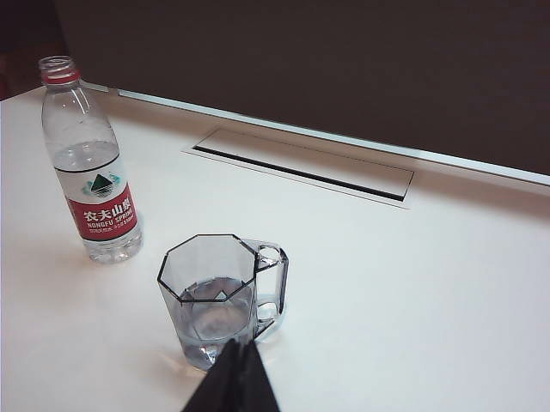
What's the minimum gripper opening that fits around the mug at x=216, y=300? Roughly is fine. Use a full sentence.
Width-wise, the mug at x=216, y=300 comes in at 4 inches.
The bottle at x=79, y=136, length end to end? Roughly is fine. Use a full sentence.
A ruler laid along the bottle at x=79, y=136 would read about 9 inches.
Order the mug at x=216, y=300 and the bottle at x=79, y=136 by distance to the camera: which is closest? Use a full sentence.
Of the mug at x=216, y=300 and the bottle at x=79, y=136, the one in front from the camera's view is the mug.
